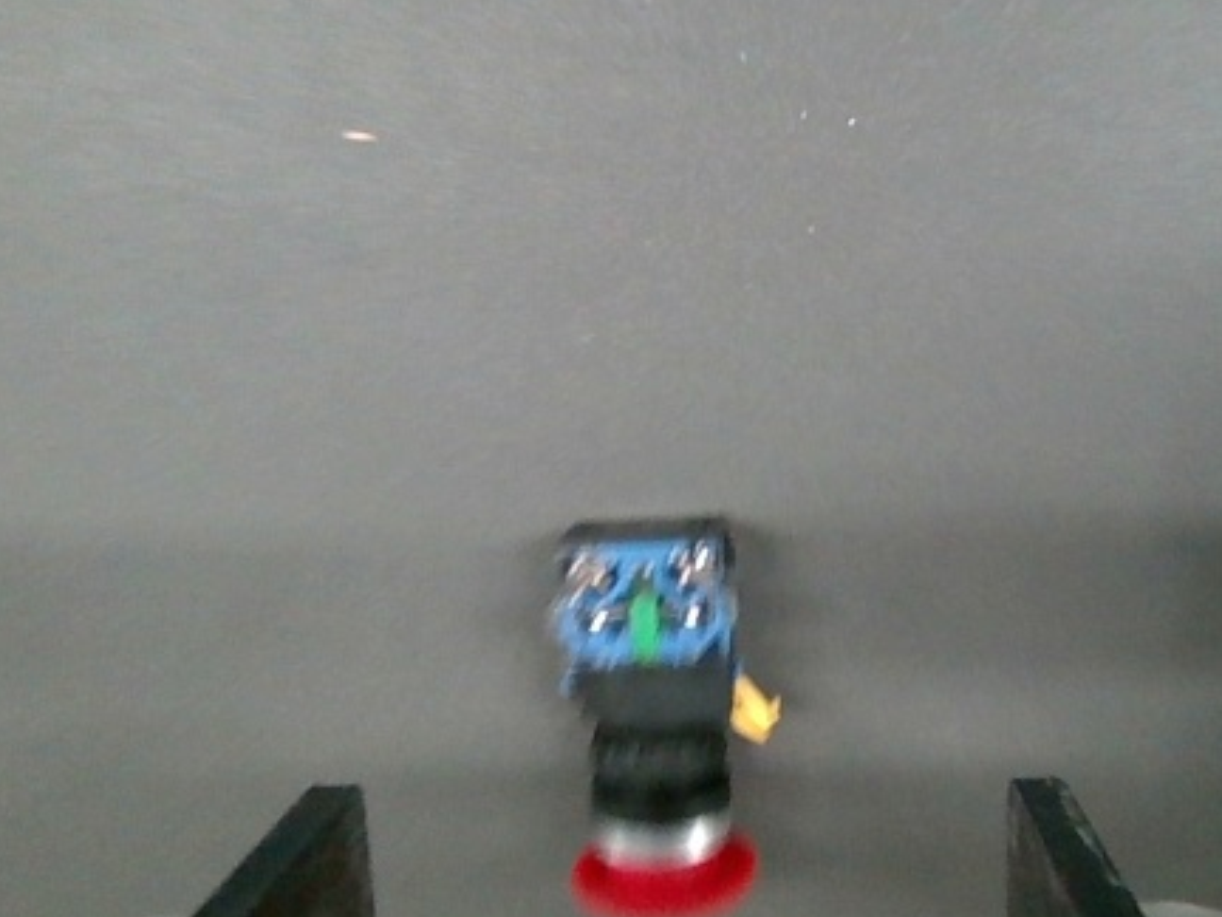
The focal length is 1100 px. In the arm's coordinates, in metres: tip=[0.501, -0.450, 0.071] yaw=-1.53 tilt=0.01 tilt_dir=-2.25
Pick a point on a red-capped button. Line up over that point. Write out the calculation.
Red-capped button: at (652, 708)
Going straight down, the gripper lands at: (706, 727)
Error right in the picture ~ -0.011 m
Error up in the picture ~ 0.004 m
Picture right, in the arm's axes = (cos(yaw), sin(yaw)) = (cos(-1.53), sin(-1.53)) = (0.041, -0.999)
Picture up, in the arm's axes = (-sin(yaw), cos(yaw)) = (0.999, 0.041)
Move = error right * picture right + error up * picture up = -0.011 * (0.041, -0.999) + 0.004 * (0.999, 0.041) = (0.004, 0.011) m
New position = tip + move = (0.501, -0.450) + (0.004, 0.011) = (0.505, -0.439) m
Length of the move = sqrt(0.004**2 + 0.011**2) = 0.012 m
Lined up before the move (within 0.02 m)? 0.012 < 0.02, so yes
